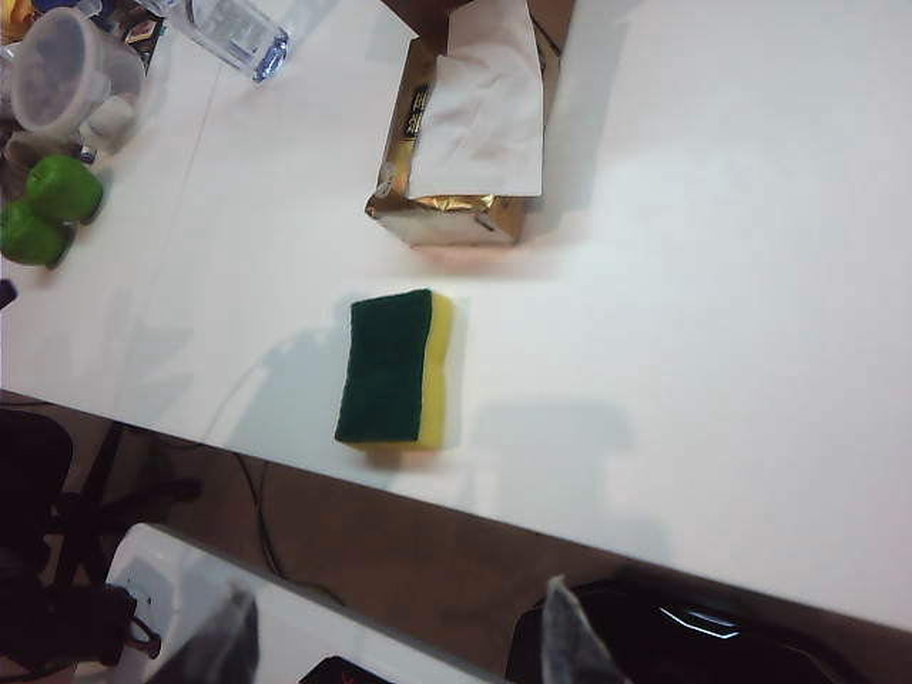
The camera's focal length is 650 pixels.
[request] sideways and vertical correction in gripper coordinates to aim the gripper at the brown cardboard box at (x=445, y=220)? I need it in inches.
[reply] Left 0.4 inches, down 2.8 inches.
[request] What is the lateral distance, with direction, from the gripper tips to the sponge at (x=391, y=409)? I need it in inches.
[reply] Left 1.7 inches.
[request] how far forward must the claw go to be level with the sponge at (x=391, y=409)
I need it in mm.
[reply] 268 millimetres.
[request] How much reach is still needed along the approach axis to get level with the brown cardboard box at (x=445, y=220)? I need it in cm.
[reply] 33.6 centimetres.
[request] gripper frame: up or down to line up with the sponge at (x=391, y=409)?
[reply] Down.
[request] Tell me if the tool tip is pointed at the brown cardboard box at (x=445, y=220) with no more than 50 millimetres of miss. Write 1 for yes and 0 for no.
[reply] 0
